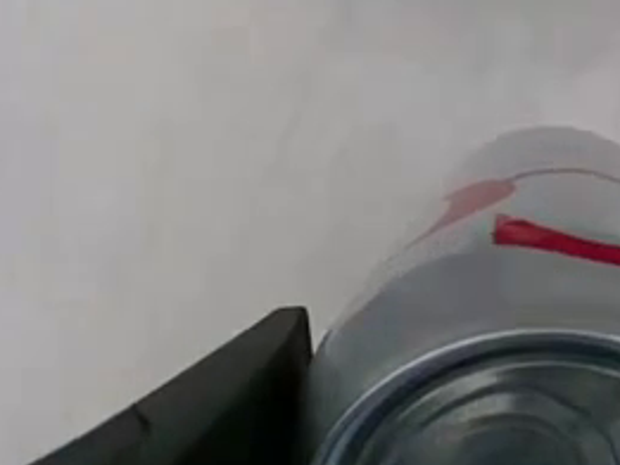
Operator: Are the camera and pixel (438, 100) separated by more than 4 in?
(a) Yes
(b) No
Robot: a
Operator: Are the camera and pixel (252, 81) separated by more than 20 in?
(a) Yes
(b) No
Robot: b
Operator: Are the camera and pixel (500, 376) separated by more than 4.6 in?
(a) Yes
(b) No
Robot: b
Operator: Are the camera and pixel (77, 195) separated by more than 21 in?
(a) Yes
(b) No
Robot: b
